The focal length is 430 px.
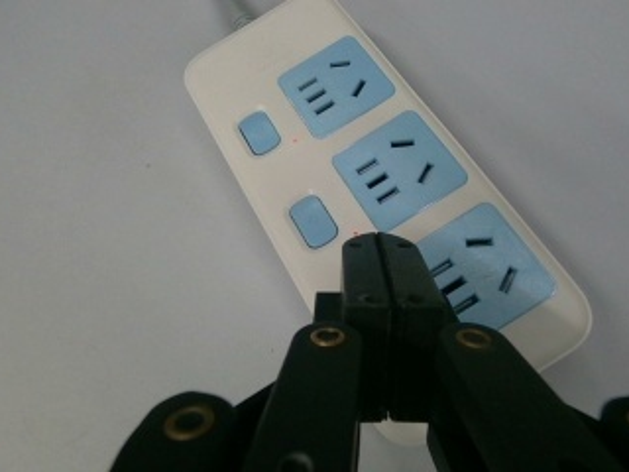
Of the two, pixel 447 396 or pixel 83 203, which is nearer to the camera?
pixel 447 396

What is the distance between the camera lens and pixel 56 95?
229 millimetres

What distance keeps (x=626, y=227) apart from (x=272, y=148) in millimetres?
128

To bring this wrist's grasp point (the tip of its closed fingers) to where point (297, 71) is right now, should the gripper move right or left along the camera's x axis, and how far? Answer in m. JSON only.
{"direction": "left", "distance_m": 0.020}

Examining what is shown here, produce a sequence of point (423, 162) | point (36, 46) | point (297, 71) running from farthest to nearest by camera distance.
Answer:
point (36, 46) > point (297, 71) > point (423, 162)

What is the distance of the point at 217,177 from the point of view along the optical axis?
0.619 ft

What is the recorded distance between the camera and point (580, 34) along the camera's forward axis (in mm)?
171

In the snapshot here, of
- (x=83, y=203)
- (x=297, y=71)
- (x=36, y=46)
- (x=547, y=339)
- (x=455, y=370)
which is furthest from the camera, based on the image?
(x=36, y=46)

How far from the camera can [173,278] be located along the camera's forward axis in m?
0.178

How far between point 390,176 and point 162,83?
0.448 feet

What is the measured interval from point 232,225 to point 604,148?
0.482 ft

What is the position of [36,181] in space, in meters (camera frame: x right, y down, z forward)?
(-0.135, -0.026, 0.213)

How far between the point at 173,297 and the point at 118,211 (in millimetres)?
52

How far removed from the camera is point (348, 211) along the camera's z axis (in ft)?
0.459

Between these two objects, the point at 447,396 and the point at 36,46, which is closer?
the point at 447,396

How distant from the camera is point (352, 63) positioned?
0.157 metres

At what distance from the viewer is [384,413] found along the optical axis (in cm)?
7.8

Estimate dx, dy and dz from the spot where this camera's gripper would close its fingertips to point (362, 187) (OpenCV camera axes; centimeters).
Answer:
(0.3, -2.2, 2.9)

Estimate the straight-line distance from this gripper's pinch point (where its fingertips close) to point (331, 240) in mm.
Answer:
28

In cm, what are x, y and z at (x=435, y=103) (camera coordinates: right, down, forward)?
(5.1, -5.6, 17.7)

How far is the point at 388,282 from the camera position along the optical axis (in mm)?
82

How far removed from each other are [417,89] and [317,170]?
2.67 inches

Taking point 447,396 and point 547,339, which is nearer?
point 447,396

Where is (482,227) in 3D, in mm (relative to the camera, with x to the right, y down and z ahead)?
(51, -3, 128)

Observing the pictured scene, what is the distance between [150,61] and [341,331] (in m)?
0.202

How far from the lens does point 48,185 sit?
210 mm

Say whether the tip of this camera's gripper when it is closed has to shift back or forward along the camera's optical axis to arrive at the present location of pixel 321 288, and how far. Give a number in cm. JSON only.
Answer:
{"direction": "forward", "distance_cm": 2.2}
